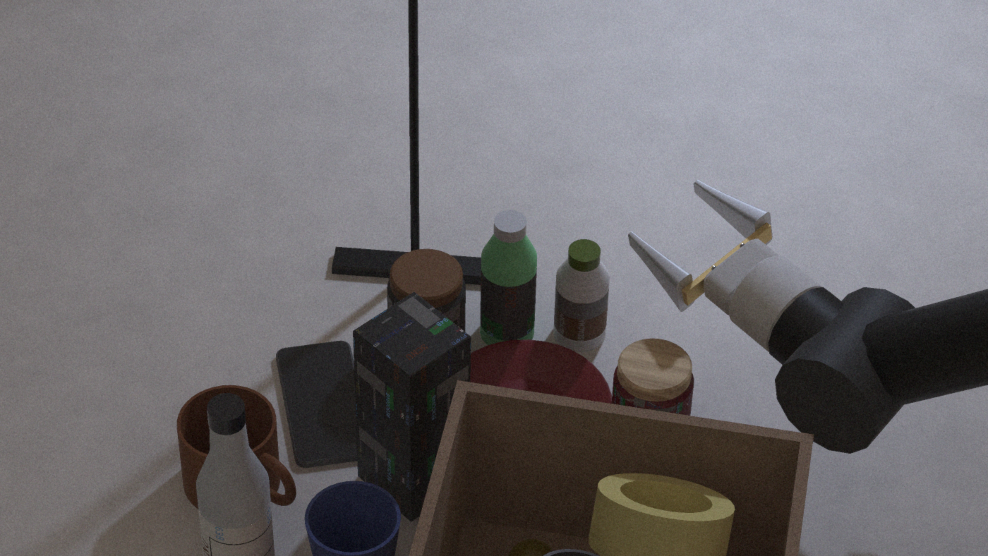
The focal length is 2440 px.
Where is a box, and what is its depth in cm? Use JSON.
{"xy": [405, 395], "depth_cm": 204.4}
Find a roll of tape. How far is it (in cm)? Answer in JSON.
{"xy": [659, 517], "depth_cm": 192.8}
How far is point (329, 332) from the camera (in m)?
2.319
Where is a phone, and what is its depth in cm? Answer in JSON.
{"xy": [320, 402], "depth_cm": 224.4}
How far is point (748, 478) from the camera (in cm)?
204.8
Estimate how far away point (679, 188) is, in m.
2.471
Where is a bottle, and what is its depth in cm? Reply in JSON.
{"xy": [508, 281], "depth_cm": 224.0}
